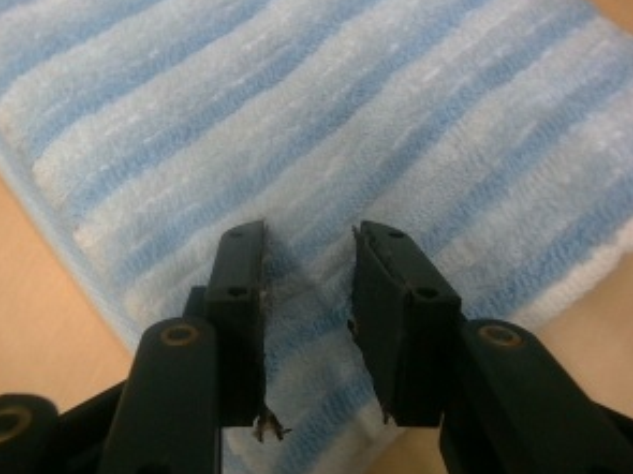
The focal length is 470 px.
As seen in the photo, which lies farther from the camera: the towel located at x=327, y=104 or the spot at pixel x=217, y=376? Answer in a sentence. For the towel located at x=327, y=104 versus the spot at pixel x=217, y=376, the deeper object is the towel located at x=327, y=104.
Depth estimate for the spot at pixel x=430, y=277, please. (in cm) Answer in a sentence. From the viewpoint of this photo, the spot at pixel x=430, y=277 is 8.0 centimeters away.
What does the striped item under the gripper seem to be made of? It seems to be made of soft, fluffy fabric.
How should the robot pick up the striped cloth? Pinch a fold and lift gently.
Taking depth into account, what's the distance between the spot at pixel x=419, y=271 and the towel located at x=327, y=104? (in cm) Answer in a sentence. Measured point to point, the spot at pixel x=419, y=271 and the towel located at x=327, y=104 are 6.5 centimeters apart.
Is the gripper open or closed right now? It is open.
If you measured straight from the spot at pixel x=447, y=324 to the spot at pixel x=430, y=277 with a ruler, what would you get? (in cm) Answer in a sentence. The distance of the spot at pixel x=447, y=324 from the spot at pixel x=430, y=277 is about 0.9 centimeters.
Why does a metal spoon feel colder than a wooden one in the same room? Metal carries heat away from your hand faster than wood does.
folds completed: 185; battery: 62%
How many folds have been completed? 185 folds have been completed.
